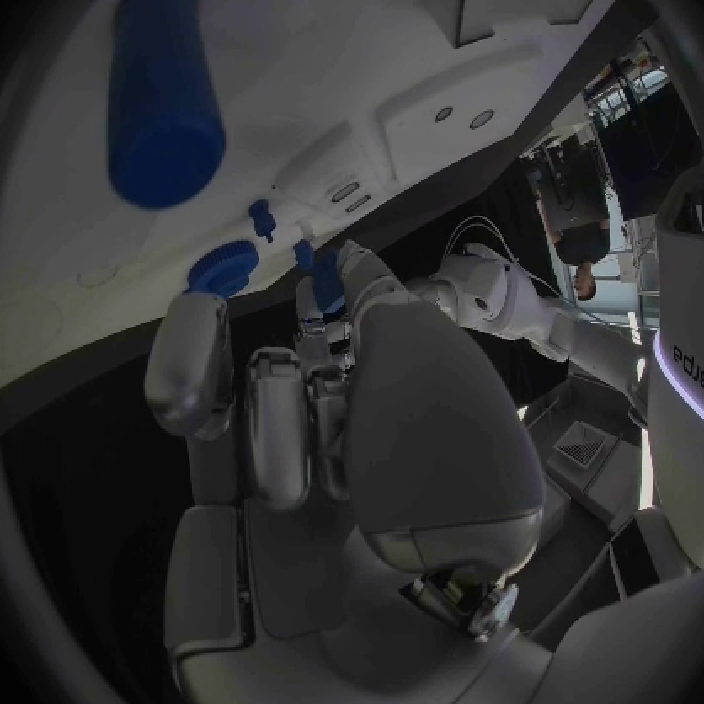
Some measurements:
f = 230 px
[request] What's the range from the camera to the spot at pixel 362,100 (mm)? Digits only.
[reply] 84
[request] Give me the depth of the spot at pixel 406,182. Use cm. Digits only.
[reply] 20.9
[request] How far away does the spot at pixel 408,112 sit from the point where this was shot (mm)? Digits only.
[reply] 96
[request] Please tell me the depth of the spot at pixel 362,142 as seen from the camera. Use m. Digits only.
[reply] 0.118
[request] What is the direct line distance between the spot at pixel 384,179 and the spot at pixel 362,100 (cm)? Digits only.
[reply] 11.5
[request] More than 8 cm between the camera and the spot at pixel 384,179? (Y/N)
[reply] Y
